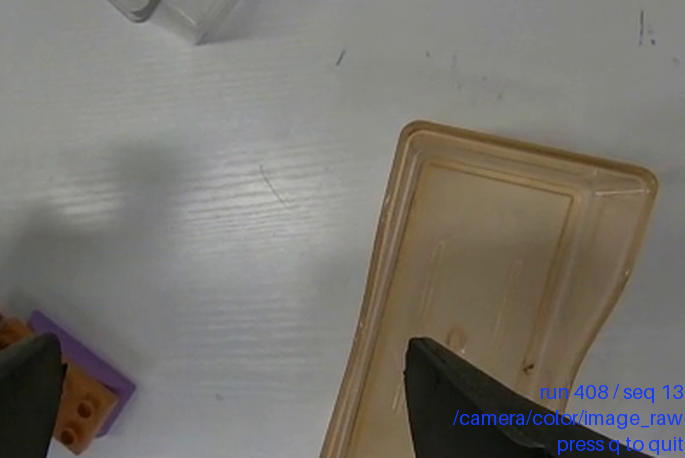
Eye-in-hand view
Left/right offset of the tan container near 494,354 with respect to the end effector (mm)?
105 mm right
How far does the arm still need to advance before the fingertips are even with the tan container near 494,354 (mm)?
74 mm
